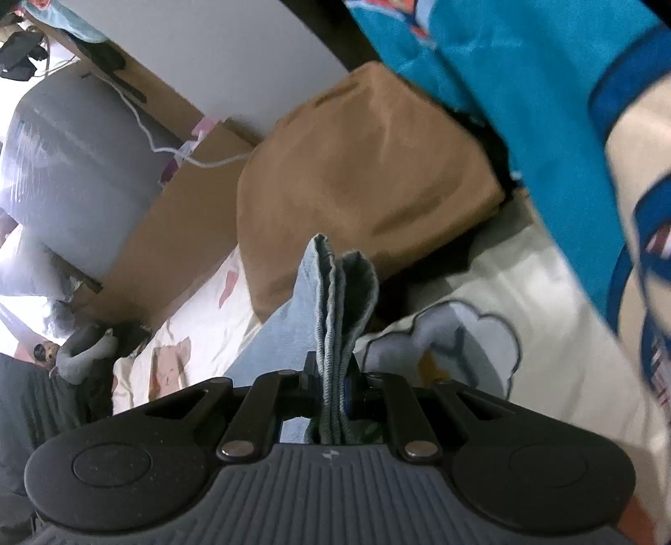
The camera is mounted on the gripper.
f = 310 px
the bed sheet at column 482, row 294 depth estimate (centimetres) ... 23.4
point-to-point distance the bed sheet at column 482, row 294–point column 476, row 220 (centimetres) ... 6.3
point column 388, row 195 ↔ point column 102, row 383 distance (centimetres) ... 92.1
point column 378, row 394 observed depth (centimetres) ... 9.3
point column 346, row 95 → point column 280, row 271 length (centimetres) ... 24.5
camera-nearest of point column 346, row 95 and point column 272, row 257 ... point column 272, row 257
